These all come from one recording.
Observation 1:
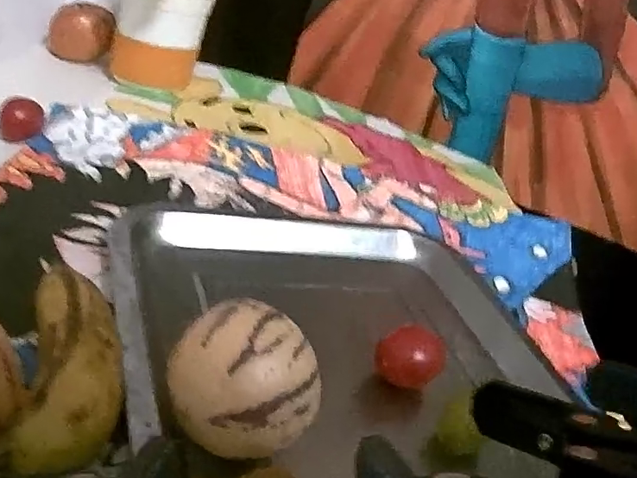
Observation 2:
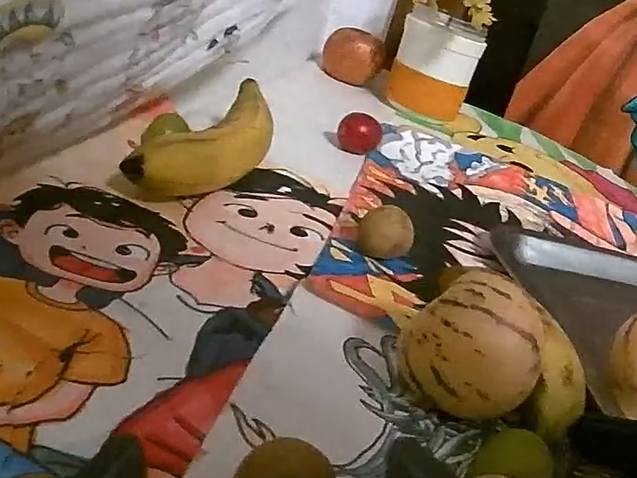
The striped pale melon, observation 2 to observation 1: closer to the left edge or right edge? left edge
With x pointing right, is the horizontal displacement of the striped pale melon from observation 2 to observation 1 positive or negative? negative
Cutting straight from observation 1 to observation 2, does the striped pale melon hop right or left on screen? right
